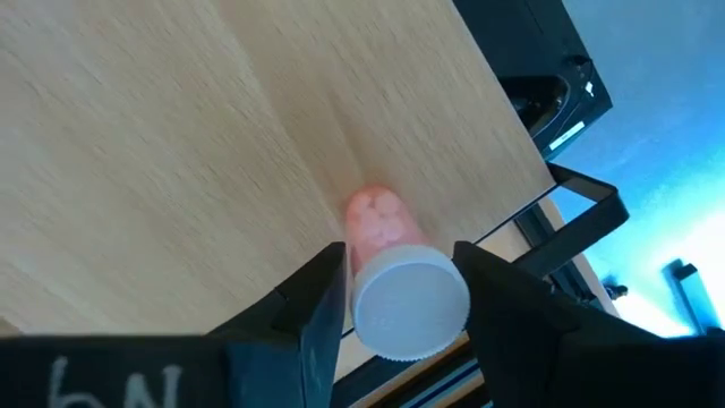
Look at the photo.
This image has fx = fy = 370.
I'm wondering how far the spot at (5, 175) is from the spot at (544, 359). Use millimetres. 161
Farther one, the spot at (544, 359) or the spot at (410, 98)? spot at (410, 98)
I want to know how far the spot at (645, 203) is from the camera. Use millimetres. 1182
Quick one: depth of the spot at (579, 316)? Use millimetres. 62
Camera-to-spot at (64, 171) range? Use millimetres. 118
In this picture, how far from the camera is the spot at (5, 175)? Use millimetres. 117
